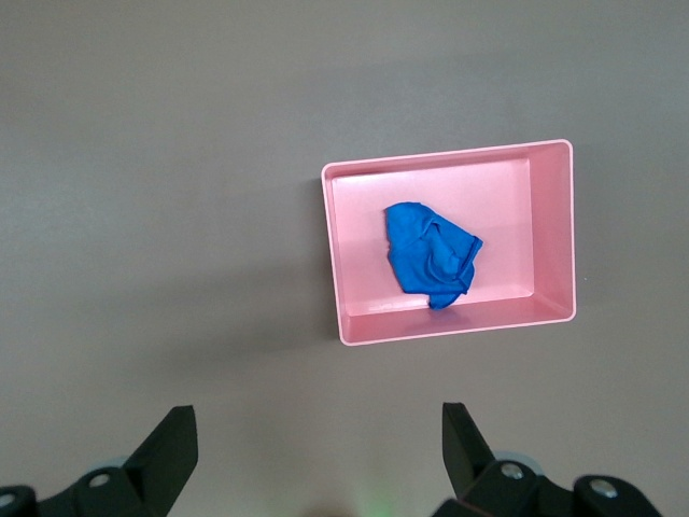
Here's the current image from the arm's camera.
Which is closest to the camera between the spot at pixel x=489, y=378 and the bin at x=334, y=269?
bin at x=334, y=269
